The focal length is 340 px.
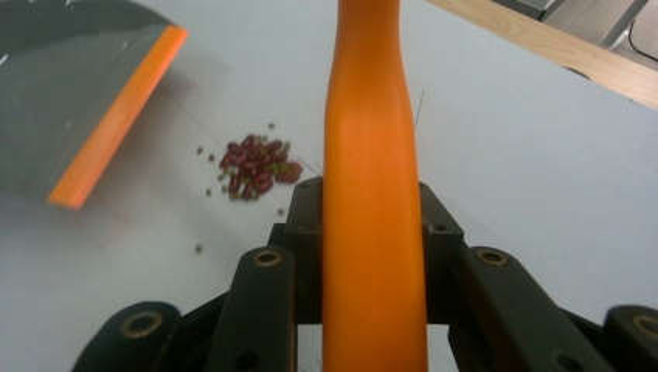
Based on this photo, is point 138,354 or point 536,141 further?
point 536,141

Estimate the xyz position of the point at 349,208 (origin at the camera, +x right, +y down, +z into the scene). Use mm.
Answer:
(5, 5, 78)

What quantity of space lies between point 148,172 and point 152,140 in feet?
0.108

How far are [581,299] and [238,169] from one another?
244 mm

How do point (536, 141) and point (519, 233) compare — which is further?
point (536, 141)

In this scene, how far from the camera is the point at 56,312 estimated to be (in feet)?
0.650

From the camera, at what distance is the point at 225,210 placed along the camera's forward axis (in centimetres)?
23.8

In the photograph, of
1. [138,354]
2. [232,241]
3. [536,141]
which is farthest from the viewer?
[536,141]

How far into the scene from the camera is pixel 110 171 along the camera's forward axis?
0.836 ft

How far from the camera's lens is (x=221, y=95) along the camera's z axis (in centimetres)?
30.1

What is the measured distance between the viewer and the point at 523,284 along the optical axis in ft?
0.206

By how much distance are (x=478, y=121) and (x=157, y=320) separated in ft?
0.952

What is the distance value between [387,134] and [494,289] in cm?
4.2

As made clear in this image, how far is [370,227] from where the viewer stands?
0.076 m

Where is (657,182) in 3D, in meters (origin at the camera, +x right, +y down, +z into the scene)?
(0.250, -0.003, 0.255)

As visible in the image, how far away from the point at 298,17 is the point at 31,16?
0.233m

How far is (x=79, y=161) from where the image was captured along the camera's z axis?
8.05 inches

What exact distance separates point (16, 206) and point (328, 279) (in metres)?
0.272

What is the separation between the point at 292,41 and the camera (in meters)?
0.346

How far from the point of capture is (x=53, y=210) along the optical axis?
0.235 m

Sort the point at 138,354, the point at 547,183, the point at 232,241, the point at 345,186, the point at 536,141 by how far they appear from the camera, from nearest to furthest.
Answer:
the point at 138,354
the point at 345,186
the point at 232,241
the point at 547,183
the point at 536,141

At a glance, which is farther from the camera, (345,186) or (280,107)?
(280,107)

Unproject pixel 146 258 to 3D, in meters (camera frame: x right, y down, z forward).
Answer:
(-0.118, 0.047, 0.218)
